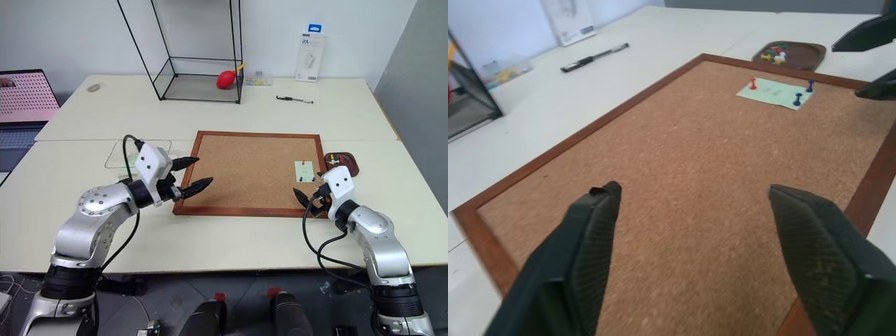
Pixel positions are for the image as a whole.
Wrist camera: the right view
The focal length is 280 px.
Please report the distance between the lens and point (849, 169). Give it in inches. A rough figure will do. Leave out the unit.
9
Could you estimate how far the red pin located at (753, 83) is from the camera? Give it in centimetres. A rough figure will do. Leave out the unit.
34
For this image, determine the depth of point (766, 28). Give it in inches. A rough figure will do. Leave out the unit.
20
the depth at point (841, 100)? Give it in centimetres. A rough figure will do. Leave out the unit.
29
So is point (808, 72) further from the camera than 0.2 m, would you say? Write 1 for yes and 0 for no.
1
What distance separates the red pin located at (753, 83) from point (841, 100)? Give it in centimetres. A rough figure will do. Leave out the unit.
10
